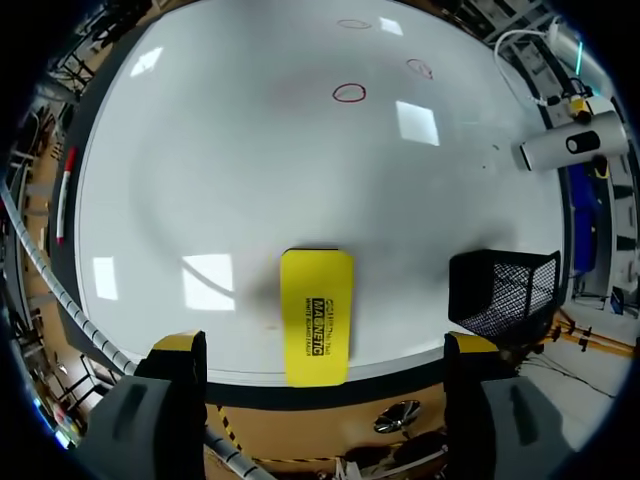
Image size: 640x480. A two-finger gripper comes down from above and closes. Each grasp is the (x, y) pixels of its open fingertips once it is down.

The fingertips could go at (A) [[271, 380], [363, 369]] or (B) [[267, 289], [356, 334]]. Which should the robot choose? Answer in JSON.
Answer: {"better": "B", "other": "off_balance"}

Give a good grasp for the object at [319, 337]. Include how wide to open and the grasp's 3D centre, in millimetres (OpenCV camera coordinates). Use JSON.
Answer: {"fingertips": [[269, 318], [357, 316]], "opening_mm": 70, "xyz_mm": [-9, 58, 160]}

